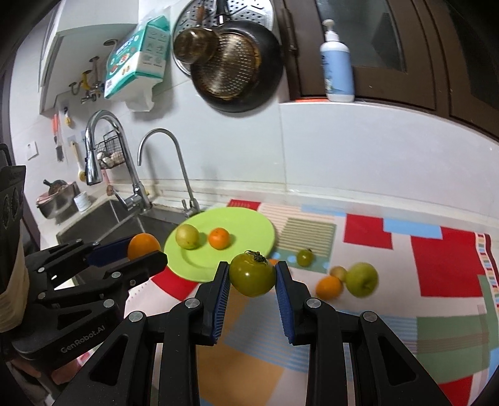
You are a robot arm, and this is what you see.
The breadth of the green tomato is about 3 cm.
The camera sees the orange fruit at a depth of 23 cm.
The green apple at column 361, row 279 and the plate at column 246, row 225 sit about 25 cm from each other.
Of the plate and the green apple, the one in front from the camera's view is the green apple.
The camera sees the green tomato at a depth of 11 cm.
